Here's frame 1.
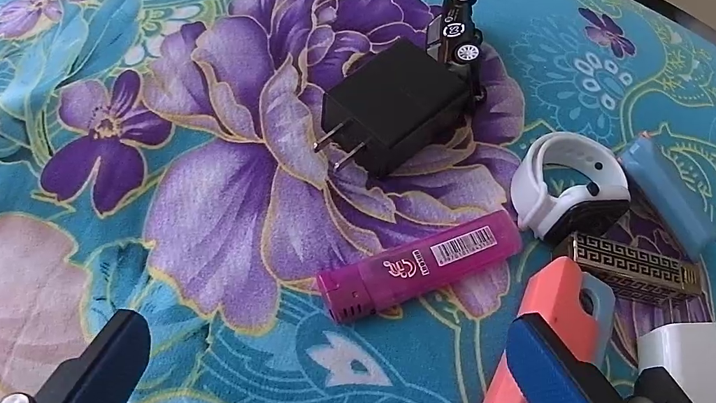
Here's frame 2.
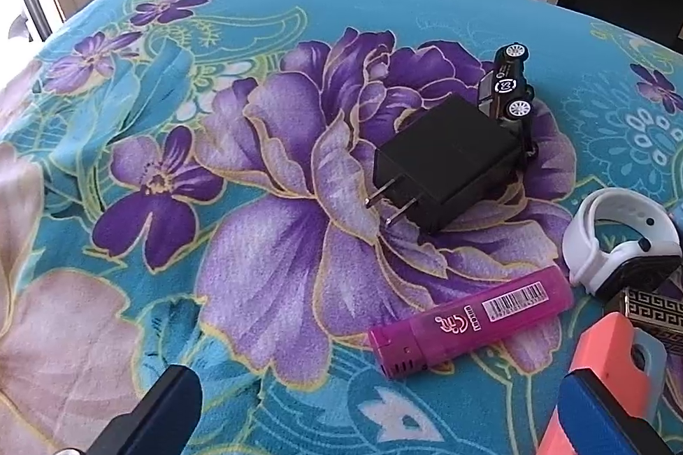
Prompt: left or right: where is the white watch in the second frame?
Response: right

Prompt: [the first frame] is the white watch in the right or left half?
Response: right

